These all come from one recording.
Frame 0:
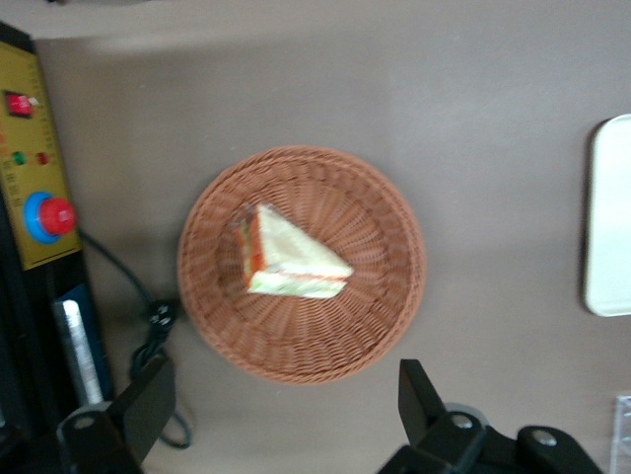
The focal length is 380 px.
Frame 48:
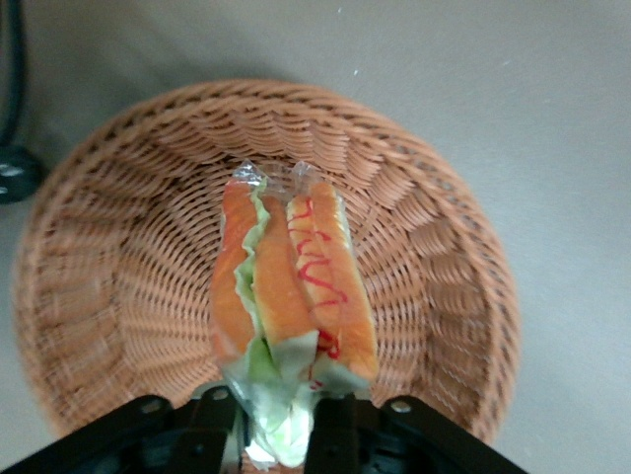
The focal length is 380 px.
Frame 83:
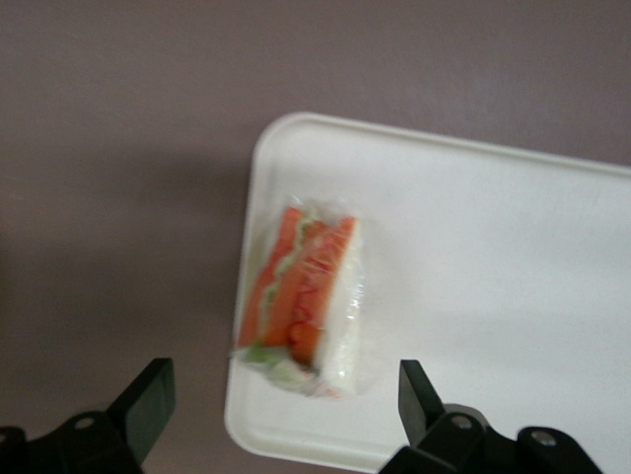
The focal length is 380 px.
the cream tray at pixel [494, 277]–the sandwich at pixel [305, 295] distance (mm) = 141
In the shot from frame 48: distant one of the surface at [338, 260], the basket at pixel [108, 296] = basket at pixel [108, 296]
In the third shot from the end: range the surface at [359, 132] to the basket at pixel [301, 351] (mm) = 296
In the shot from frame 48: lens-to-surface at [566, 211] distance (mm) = 240
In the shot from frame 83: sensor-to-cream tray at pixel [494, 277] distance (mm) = 277
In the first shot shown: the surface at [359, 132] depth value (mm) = 480
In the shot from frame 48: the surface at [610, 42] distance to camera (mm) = 220
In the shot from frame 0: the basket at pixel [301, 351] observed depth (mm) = 515
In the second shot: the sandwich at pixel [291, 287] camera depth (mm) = 122
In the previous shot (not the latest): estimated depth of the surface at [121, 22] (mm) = 239
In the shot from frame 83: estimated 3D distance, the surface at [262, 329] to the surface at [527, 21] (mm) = 256
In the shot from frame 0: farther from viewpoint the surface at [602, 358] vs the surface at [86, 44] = surface at [602, 358]
